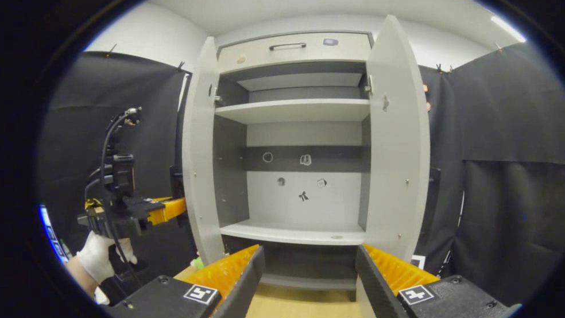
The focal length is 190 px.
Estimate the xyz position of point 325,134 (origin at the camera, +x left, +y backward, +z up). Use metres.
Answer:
(-0.133, -0.556, 0.090)

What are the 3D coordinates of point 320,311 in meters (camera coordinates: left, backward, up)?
(-0.090, -0.348, -0.498)

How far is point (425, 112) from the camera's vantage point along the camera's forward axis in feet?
0.433

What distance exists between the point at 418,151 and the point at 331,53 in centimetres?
31.3

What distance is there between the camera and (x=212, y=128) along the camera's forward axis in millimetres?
395

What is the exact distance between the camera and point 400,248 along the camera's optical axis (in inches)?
6.25

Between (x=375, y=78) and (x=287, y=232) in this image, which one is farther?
(x=287, y=232)

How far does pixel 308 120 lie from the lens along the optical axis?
0.533 metres

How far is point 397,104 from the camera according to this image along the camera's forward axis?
189mm

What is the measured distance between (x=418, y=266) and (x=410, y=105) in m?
0.549

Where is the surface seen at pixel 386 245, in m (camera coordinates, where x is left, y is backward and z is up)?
(-0.149, -0.207, -0.142)

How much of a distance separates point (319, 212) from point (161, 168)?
2.297 ft

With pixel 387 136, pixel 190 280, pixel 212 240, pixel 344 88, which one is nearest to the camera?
pixel 190 280

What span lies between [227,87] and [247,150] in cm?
24.2

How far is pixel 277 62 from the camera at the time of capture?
1.152ft

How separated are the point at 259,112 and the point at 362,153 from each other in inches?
13.20

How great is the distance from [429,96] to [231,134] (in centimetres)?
83.8

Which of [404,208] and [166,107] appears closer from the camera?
[404,208]

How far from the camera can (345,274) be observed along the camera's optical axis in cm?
40.9

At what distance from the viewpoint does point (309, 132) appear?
566 mm

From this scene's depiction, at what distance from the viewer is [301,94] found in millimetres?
547

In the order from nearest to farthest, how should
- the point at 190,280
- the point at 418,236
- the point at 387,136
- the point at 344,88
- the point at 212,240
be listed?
the point at 190,280 → the point at 418,236 → the point at 387,136 → the point at 212,240 → the point at 344,88

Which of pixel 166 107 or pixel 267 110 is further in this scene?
pixel 166 107
